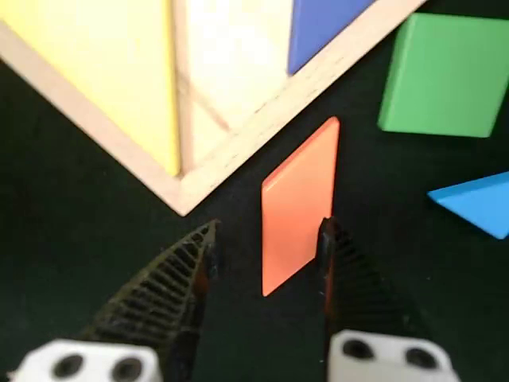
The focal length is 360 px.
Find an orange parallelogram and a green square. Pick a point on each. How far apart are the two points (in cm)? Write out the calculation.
Orange parallelogram: at (297, 191), depth ≈ 12.8 cm
Green square: at (448, 79), depth ≈ 11.3 cm
Offset across the image ≈ 5.7 cm
Depth offset = 12.8 - 11.3 = 1.5 cm
Straight-line distance = √(offset across the image² + depth offset²) = √(5.7² + 1.5²) = 5.9 cm
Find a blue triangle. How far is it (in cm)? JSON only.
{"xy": [479, 200], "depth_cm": 13.1}
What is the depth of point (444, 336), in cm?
16.7
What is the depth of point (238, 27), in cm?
11.3
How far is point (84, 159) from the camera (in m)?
0.131
